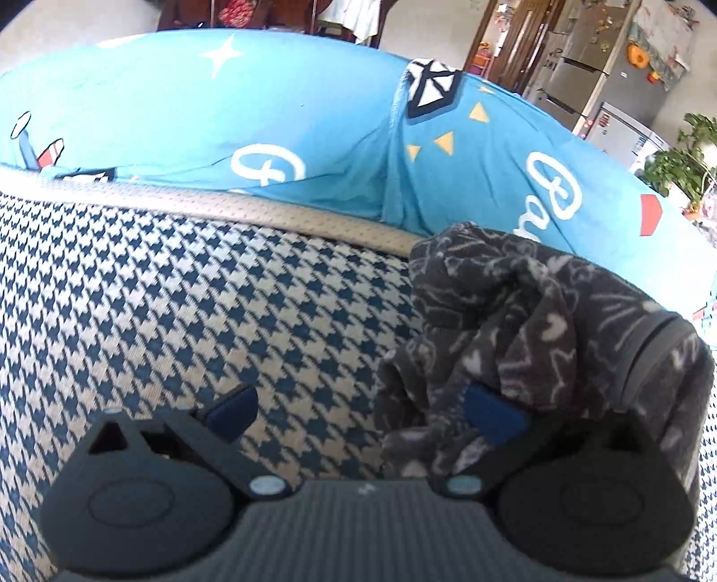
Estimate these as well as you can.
The camera sees point <187, 448> at a depth of 7.0 cm.
The z-distance from the camera to point <533, 455> is 6.6 cm.
Seen from the camera, point <583, 252> lies at a depth of 33.9 cm.
